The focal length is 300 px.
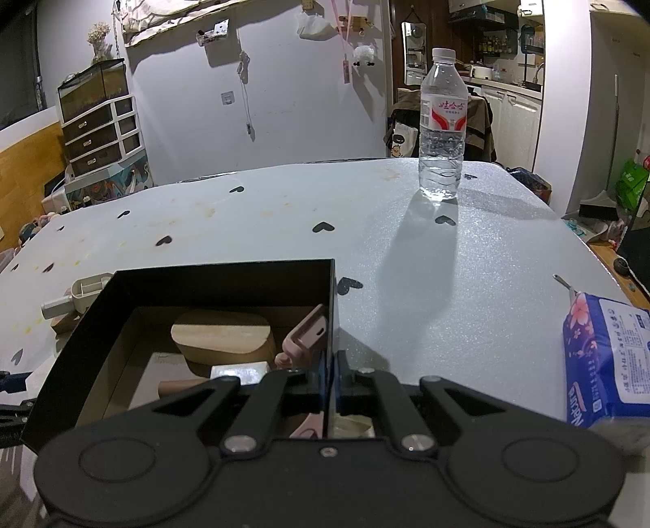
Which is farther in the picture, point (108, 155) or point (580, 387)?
point (108, 155)

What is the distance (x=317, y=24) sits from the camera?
2.795 ft

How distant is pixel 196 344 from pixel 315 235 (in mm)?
200

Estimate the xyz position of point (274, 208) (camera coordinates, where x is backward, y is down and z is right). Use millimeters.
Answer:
(-424, -105, -83)

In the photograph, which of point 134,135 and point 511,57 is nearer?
point 134,135

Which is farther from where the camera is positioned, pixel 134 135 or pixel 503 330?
pixel 134 135

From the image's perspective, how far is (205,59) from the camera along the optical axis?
917 millimetres

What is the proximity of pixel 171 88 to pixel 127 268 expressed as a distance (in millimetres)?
1124

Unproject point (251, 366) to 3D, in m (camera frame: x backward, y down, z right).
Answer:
(-0.181, 0.054, -0.050)

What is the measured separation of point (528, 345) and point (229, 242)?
0.345 meters

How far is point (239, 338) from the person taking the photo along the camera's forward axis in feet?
0.687

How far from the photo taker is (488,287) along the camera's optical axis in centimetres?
26.5

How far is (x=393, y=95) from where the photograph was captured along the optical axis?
1061 mm

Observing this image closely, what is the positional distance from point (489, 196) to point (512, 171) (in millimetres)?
1481

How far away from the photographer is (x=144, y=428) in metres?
0.053

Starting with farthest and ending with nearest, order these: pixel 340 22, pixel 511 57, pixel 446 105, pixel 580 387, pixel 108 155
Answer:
pixel 511 57 → pixel 108 155 → pixel 340 22 → pixel 446 105 → pixel 580 387

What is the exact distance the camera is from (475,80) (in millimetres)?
1973

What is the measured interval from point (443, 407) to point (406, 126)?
1217 millimetres

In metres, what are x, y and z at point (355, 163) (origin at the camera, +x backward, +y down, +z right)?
(-0.542, -0.224, 0.046)

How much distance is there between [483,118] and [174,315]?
1252 millimetres

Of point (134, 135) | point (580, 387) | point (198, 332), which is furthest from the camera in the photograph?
point (134, 135)

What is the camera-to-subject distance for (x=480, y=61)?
231.8cm

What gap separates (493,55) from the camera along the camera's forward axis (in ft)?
6.954
